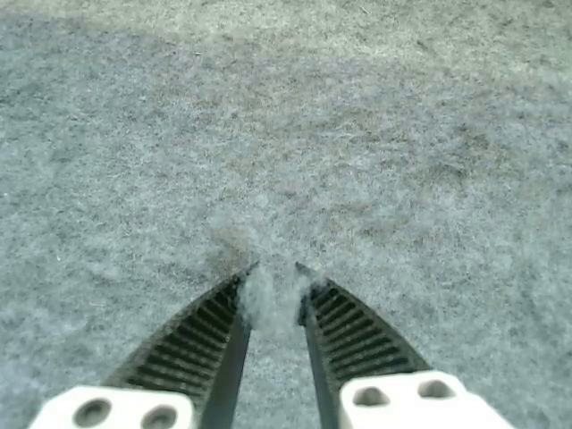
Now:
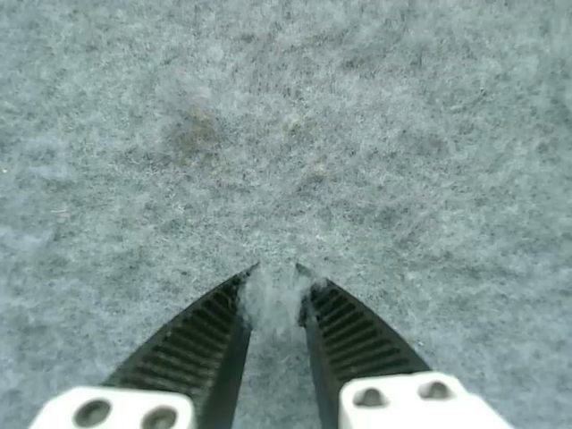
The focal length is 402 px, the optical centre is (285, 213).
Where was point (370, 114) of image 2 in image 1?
[377, 275]
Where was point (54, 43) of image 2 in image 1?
[133, 165]
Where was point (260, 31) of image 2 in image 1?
[300, 192]
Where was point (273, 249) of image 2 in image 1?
[279, 377]
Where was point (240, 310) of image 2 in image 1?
on the gripper
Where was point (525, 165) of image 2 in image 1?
[499, 344]
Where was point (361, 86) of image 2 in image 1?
[373, 250]
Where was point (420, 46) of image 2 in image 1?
[422, 230]
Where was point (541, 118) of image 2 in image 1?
[513, 306]
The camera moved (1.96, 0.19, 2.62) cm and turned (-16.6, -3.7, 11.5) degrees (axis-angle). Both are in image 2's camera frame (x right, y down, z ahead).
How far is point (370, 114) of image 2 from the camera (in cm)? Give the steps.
In image 1: (377, 275)
Lens distortion: small
With the camera's turn undone = (377, 275) rotated by (16.6, 3.7, -11.5) degrees = (404, 136)
Shift in x = 404 - 370 = 34 px
Pixels from centre = 404 - 285 = 119 px
Depth = (focal length · move right - pixels from centre · move ahead) / shift = (402 · 1.96 - 119 · 2.62) / 34 = (787.92 - 311.78) / 34 = 476.14 / 34 = 14.0 cm
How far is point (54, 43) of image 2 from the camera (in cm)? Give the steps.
In image 1: (133, 165)
Lens distortion: small
With the camera's turn undone = (133, 165) rotated by (16.6, 3.7, -11.5) degrees = (134, 74)
Shift in x = 134 - 54 = 80 px
Pixels from centre = 134 - 285 = -151 px
Depth = (focal length · move right - pixels from centre · move ahead) / shift = (402 · 1.96 - (-151) · 2.62) / 80 = (787.92 - (-395.62)) / 80 = 1183.54 / 80 = 14.8 cm
